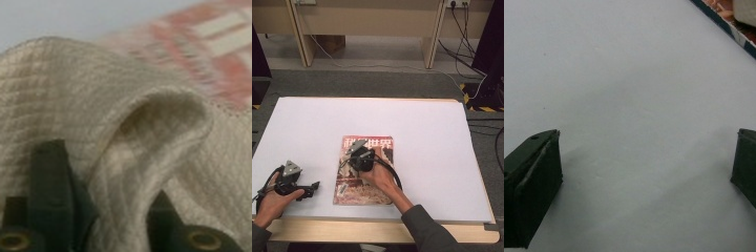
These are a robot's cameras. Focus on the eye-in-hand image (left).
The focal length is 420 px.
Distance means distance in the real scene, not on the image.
### Please give distance of point x=153, y=92 from point x=18, y=62.
In the real scene, point x=153, y=92 and point x=18, y=62 are separated by 3.2 cm, point to point.

### Depth to point x=37, y=77, please.
Point x=37, y=77 appears at a camera distance of 9.7 cm.

### How far do you reckon point x=75, y=241 is from point x=149, y=161?
A string stretched from point x=75, y=241 to point x=149, y=161 would measure 2.2 cm.

### I want to know how far point x=75, y=241 is from the camera.
Relative to the camera, point x=75, y=241 sits at a depth of 7.6 cm.

### depth of point x=188, y=21
The range from the camera to point x=188, y=21 is 15.7 cm.

### Tell me how far into the scene point x=149, y=161 sits, measured from the camera.
Point x=149, y=161 is at a depth of 8.6 cm.

### How far into the scene is point x=65, y=84, counting from the camera?
From the viewpoint of this photo, point x=65, y=84 is 9.5 cm away.

### Tell me if point x=18, y=62 is nearer to the camera than 20 cm.
yes

